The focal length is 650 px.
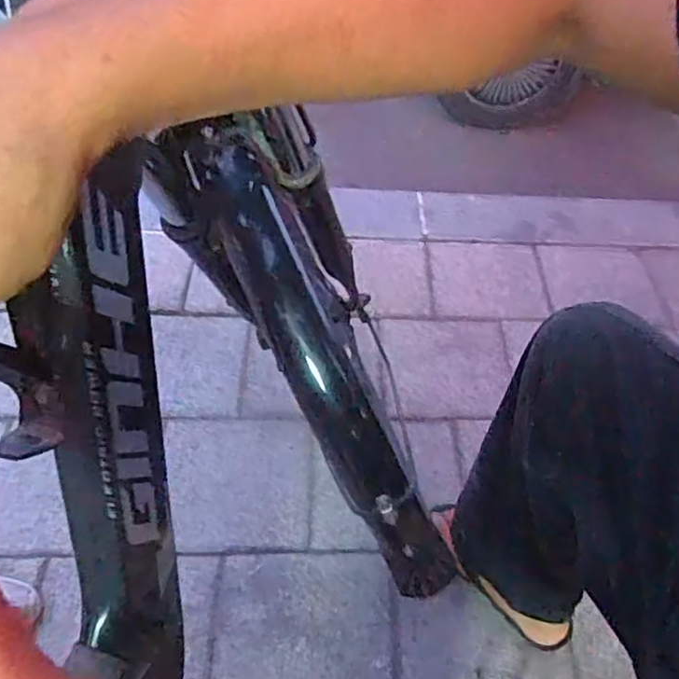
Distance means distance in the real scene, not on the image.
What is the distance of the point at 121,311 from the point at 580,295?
112.5 cm

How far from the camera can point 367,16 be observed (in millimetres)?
278

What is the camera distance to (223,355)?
1.237 m

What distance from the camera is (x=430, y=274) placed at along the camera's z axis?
4.608ft

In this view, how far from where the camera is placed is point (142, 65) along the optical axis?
251 mm

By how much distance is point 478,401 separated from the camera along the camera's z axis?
1169mm

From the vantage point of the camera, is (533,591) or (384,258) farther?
(384,258)

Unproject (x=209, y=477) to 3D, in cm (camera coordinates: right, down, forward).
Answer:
(-20.7, 22.2, 105.8)

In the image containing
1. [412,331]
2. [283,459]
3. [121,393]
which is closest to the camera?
[121,393]

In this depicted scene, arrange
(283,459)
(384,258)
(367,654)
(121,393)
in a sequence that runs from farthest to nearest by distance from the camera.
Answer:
(384,258) → (283,459) → (367,654) → (121,393)

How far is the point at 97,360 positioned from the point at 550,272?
46.62 inches

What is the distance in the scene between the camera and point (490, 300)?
134.5 cm

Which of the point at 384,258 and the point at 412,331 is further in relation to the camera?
the point at 384,258

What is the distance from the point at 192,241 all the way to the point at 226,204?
0.047 metres

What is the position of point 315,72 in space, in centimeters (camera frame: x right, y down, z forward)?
(-0.9, -11.4, 29.1)

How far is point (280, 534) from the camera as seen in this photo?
0.994m

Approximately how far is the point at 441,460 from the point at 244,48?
88.5 cm

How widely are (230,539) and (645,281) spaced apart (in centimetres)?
102.0

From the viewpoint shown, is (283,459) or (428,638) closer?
(428,638)

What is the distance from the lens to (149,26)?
25.1cm

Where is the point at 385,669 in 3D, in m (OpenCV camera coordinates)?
(0.063, 0.451, 0.860)

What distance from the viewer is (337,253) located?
637mm

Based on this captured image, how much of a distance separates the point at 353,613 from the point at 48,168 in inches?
31.91
